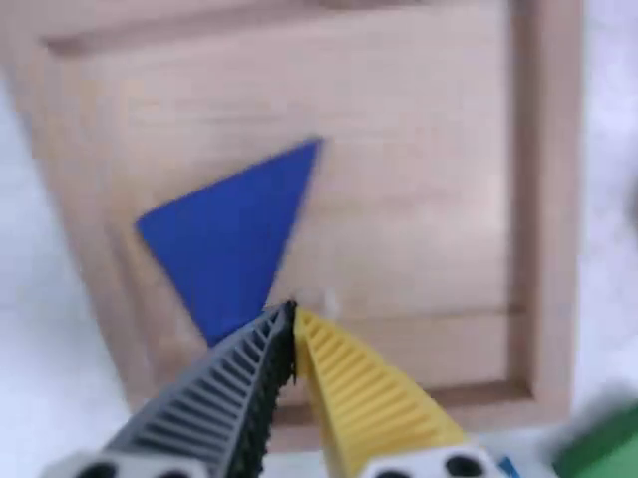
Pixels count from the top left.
The distance from the camera to the spot at pixel column 332, row 226 is 4 inches.
The spot at pixel column 35, row 275 sits 5 inches from the camera.
The range from the camera to the spot at pixel column 328, row 295 is 5 inches.
Along the camera's viewing axis, the spot at pixel column 127, row 152 is 4 inches out.
Seen from the camera, the spot at pixel column 480, row 130 lies at a depth of 4 inches.
The spot at pixel column 35, row 275 and the spot at pixel column 332, row 226 are 3 inches apart.
Seen from the camera, the spot at pixel column 511, row 275 lies at a depth of 5 inches.
Along the camera's viewing axis, the spot at pixel column 597, row 161 is 4 inches out.
